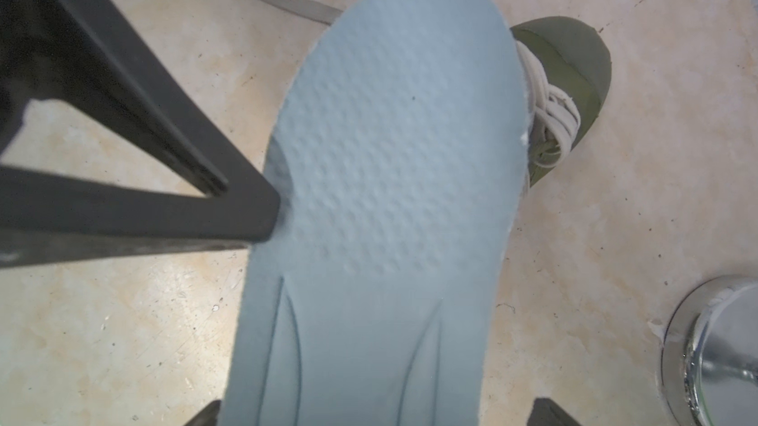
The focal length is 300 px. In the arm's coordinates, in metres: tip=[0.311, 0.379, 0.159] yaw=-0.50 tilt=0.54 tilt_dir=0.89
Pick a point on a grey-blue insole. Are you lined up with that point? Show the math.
Grey-blue insole: pixel (394, 169)
Going straight down, the gripper lands at: (363, 309)
Offset right in the image ≈ 0.000 m
Offset up in the image ≈ 0.063 m
Image right, in the arm's axes = (cos(yaw), sin(yaw)) = (cos(-0.50), sin(-0.50)) = (0.878, -0.479)
Image up, in the arm's axes = (-sin(yaw), cos(yaw)) = (0.479, 0.878)
Move = offset right · image right + offset up · image up = 0.000 · (0.878, -0.479) + 0.063 · (0.479, 0.878) = (0.030, 0.055) m
Target = tip + move = (0.311, 0.379) + (0.030, 0.055) = (0.341, 0.434) m
Length of the move = √(0.030² + 0.055²) = 0.063 m
Lined up (within 0.02 m)? 0.063 ≥ 0.02, so no
